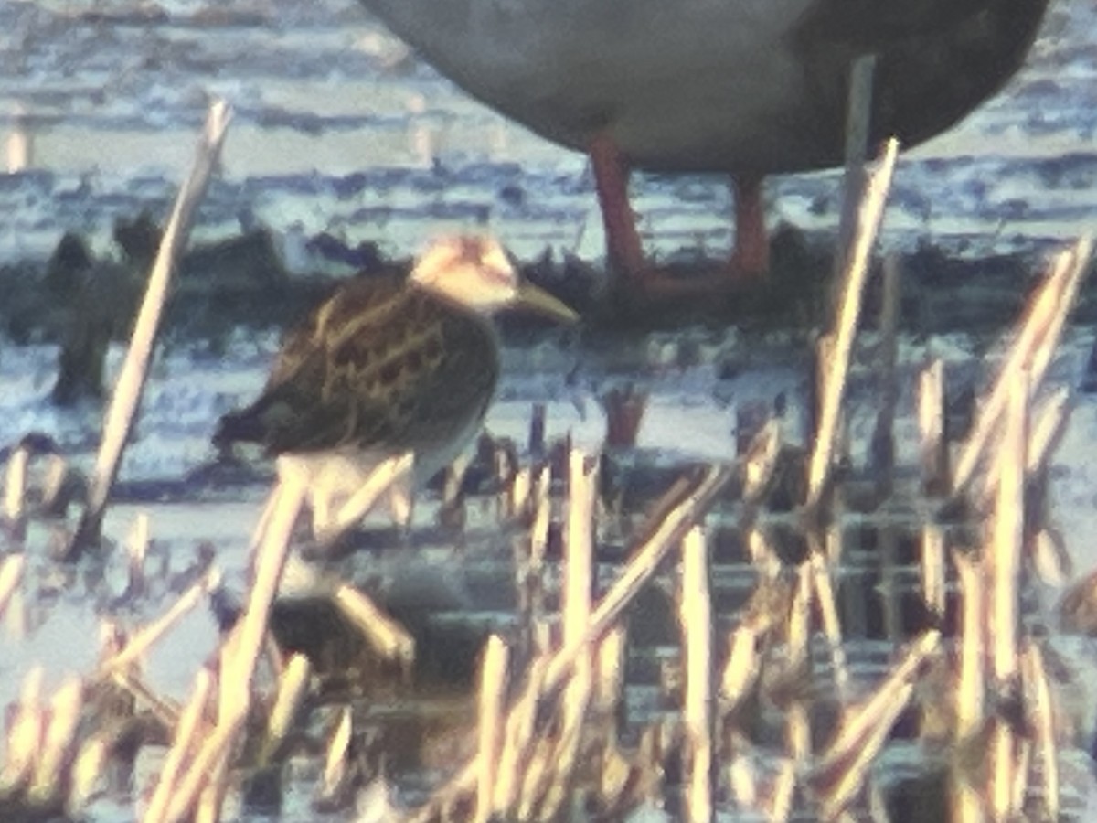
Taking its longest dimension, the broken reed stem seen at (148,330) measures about 0.22 meters.
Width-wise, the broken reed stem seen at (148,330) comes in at 0.01 meters.
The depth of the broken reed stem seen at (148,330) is 1.64 meters.
